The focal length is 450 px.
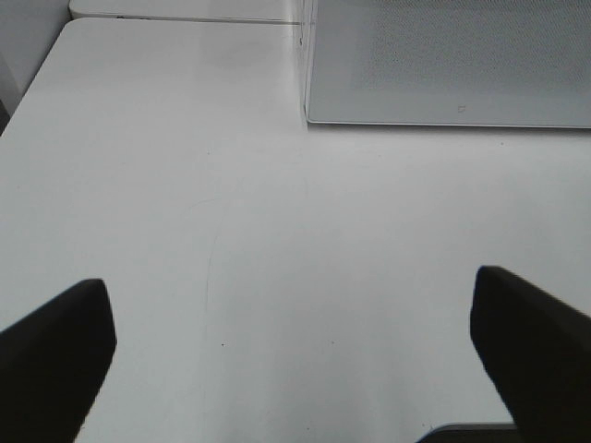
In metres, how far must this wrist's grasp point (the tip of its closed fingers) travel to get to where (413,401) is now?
0.279

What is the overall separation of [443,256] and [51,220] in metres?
0.385

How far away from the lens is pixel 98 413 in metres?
0.341

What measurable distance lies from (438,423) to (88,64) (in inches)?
23.36

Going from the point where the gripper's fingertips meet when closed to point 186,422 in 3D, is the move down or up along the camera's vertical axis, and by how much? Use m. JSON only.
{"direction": "down", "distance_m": 0.131}

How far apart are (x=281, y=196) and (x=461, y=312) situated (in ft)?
0.679

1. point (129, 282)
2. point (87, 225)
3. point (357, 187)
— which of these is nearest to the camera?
point (129, 282)

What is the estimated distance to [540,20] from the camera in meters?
0.446

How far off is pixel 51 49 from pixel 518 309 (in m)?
0.710

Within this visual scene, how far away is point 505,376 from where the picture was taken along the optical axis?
0.108 meters

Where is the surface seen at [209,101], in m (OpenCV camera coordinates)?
(-0.107, -0.126, 0.580)

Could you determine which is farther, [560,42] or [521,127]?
[521,127]

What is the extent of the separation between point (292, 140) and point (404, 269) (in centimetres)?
20.4

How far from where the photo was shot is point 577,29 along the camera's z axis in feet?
1.483

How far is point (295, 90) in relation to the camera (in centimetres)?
60.0

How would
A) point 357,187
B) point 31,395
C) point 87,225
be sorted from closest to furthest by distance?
point 31,395
point 87,225
point 357,187

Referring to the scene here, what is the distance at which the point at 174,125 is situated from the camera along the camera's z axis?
54.9 cm

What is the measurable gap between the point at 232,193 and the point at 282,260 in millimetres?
99

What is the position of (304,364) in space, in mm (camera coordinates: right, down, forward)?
(9, 131, 369)

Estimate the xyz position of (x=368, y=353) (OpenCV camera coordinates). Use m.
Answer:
(0.062, 0.125, 0.376)

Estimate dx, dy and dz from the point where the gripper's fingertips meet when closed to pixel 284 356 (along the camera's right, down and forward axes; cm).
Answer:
(-0.7, 9.5, 25.2)

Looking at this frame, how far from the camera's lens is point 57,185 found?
48.4 centimetres

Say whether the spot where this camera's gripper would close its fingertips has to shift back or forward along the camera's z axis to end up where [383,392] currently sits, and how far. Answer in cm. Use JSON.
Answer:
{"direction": "forward", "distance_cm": 23.6}

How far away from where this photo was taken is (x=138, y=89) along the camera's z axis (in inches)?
23.33

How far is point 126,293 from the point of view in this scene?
1.330ft

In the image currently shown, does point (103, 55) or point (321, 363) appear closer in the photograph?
point (321, 363)

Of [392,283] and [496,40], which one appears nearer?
[392,283]
